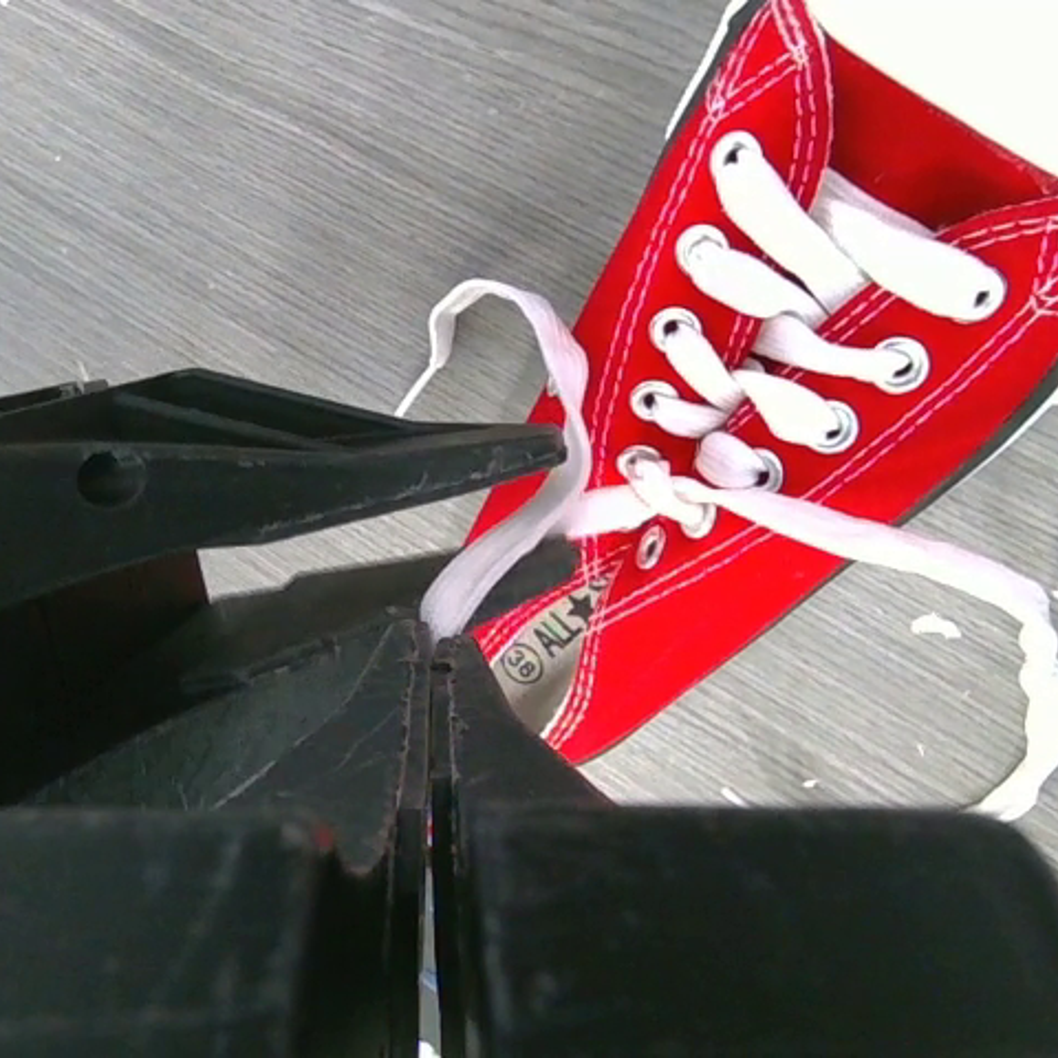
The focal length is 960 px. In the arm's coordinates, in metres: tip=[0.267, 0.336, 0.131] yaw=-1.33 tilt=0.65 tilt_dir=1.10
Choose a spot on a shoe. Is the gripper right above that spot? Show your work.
Shoe: pixel (951, 166)
Spot straight below the gripper: (508, 569)
Error right in the picture ≈ 0.054 m
Error up in the picture ≈ 0.067 m
Picture right, in the arm's axes = (cos(yaw), sin(yaw)) = (cos(-1.33), sin(-1.33)) = (0.238, -0.971)
Picture up, in the arm's axes = (-sin(yaw), cos(yaw)) = (0.971, 0.238)
Move = error right × picture right + error up × picture up = 0.054 × (0.238, -0.971) + 0.067 × (0.971, 0.238) = (0.078, -0.036) m
Goal = tip + move = (0.267, 0.336) + (0.078, -0.036) = (0.345, 0.300) m
Length of the move = √(0.078² + (-0.036)²) = 0.086 m
Lined up (within 0.02 m)? 0.086 ≥ 0.02, so no
